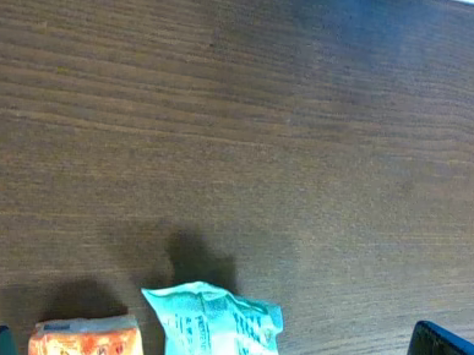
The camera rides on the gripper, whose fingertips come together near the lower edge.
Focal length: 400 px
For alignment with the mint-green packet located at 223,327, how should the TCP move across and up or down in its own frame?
The in-plane displacement from the gripper axis to the mint-green packet located at 223,327 amounts to 0.5 centimeters right and 6.5 centimeters down.
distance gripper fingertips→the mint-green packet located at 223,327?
The fingertips are 10.0 centimeters from the mint-green packet located at 223,327.
